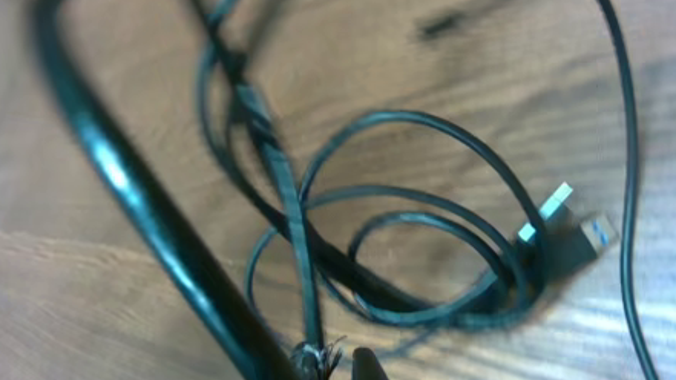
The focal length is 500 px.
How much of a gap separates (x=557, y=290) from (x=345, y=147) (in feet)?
0.522

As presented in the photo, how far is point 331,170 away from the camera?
32.8cm

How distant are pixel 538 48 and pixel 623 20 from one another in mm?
40

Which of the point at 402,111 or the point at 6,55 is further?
the point at 6,55

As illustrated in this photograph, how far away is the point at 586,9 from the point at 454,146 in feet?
0.312

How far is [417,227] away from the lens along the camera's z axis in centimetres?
27.4

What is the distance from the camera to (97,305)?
1.532ft

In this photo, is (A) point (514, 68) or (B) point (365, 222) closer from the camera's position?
(A) point (514, 68)

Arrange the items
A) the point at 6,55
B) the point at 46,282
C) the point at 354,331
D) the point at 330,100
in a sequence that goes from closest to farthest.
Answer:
the point at 354,331 → the point at 330,100 → the point at 46,282 → the point at 6,55

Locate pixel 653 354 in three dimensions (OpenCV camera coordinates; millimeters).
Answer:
(123, 64, 190)

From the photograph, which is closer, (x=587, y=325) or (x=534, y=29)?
(x=587, y=325)

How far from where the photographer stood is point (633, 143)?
8.54 inches

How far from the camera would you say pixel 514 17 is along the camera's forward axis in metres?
0.275

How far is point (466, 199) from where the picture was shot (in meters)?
0.260

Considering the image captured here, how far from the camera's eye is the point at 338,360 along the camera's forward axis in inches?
10.91

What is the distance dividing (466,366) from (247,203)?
0.661 ft

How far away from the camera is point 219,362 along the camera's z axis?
340mm

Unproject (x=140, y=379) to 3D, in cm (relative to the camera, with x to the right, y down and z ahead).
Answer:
(-15.4, 14.8, 39.0)

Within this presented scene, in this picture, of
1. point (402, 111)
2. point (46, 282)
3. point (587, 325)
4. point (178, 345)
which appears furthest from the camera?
point (46, 282)

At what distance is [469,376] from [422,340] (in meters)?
0.030

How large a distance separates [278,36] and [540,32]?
22.2cm

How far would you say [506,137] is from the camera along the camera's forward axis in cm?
25.7

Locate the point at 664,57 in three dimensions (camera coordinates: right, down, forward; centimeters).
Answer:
(14.7, -6.0, 22.0)
